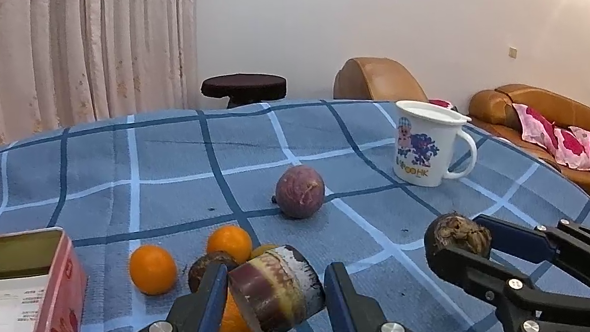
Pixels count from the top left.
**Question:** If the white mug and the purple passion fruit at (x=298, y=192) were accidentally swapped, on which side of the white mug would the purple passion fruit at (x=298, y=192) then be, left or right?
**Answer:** Right

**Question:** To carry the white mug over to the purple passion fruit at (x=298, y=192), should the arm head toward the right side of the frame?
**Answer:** No

